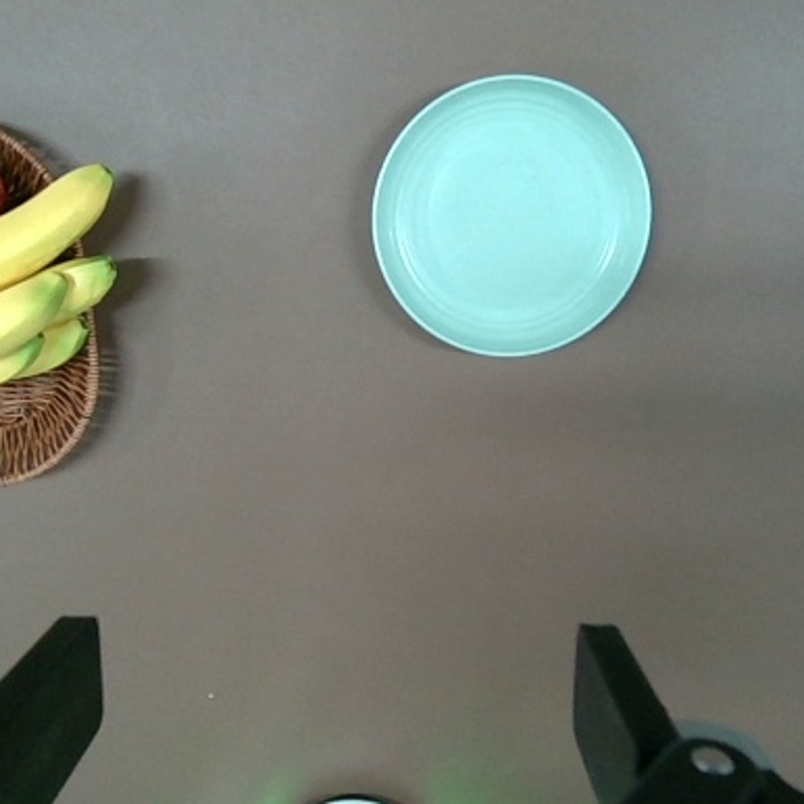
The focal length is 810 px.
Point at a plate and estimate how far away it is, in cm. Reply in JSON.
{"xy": [511, 217], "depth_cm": 59.6}
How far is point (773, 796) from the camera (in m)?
0.10
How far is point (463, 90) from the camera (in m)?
0.56
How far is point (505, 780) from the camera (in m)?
0.71
